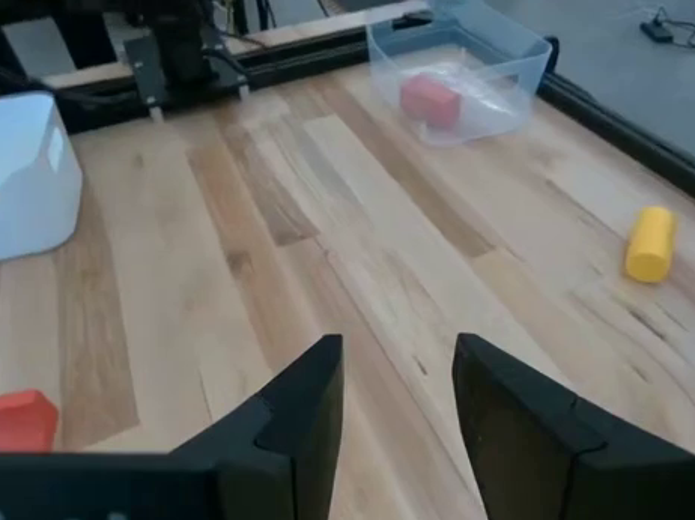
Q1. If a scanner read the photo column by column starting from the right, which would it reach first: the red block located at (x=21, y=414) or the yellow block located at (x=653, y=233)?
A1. the yellow block

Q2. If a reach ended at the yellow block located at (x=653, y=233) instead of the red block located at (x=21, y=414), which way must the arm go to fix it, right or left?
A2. left

